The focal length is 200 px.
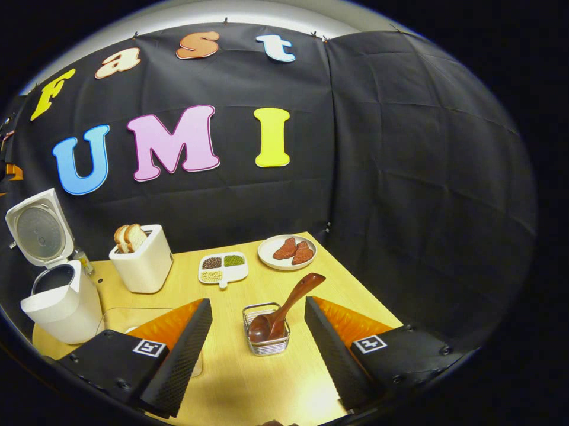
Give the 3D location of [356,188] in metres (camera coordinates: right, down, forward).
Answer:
(0.362, -0.138, 0.890)

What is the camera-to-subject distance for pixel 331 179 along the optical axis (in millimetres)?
999

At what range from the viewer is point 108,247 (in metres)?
0.539

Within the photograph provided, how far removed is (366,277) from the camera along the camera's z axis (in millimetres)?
893

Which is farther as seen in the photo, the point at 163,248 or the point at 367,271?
the point at 367,271

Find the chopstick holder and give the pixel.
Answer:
(267,346)

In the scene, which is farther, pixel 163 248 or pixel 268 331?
pixel 163 248

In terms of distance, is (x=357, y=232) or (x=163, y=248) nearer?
(x=163, y=248)

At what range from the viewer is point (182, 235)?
0.717 m

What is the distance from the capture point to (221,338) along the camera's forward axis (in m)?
0.310

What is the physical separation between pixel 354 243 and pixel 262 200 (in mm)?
540

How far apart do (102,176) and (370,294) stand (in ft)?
3.355

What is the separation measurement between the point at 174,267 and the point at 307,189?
72.1 centimetres

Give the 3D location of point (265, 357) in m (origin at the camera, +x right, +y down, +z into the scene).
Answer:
(-0.023, 0.326, 0.271)

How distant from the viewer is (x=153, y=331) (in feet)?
0.226

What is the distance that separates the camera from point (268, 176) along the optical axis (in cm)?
82.6

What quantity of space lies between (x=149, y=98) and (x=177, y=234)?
0.671 m

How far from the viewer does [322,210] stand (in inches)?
40.96
